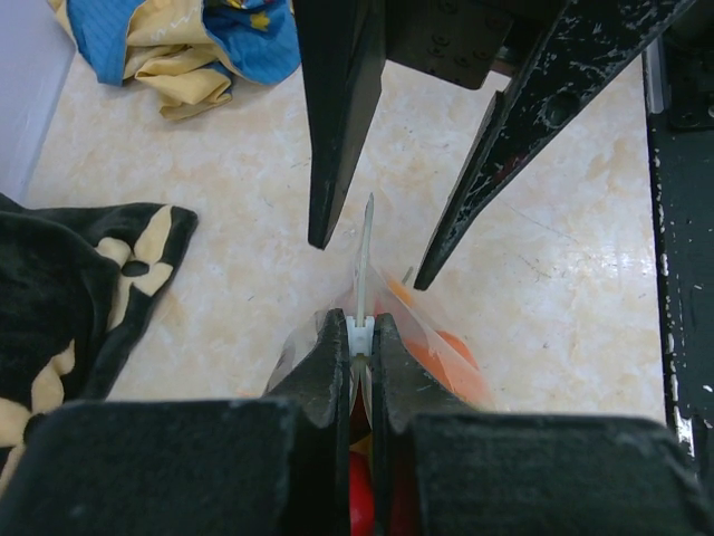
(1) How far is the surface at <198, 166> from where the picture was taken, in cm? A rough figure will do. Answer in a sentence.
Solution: Relative to the camera, the surface at <198, 166> sits at a depth of 50 centimeters.
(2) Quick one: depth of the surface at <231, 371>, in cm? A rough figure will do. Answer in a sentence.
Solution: Along the camera's viewing axis, the surface at <231, 371> is 42 centimeters out.
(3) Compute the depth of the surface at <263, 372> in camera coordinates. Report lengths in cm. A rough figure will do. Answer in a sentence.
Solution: Relative to the camera, the surface at <263, 372> sits at a depth of 41 centimeters.
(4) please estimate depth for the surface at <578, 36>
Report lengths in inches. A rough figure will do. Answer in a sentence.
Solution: In camera coordinates, the surface at <578, 36> has a depth of 4 inches.
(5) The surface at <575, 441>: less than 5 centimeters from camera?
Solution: yep
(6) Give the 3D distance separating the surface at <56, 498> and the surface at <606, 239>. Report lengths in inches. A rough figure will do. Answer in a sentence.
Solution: In the real scene, the surface at <56, 498> and the surface at <606, 239> are separated by 16 inches, point to point.
